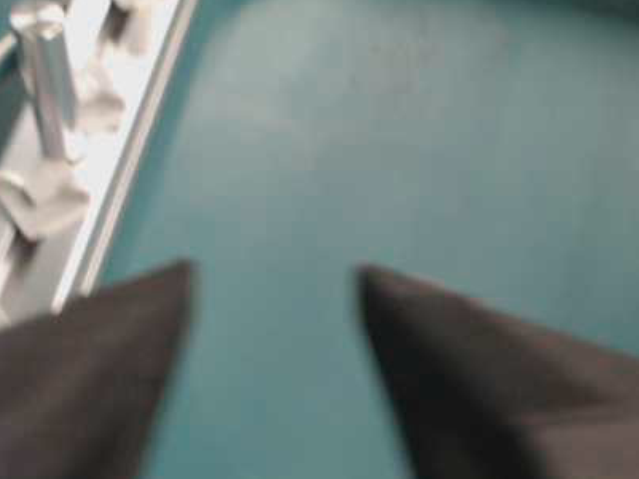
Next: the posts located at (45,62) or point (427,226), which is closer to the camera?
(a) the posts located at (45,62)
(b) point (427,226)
(a)
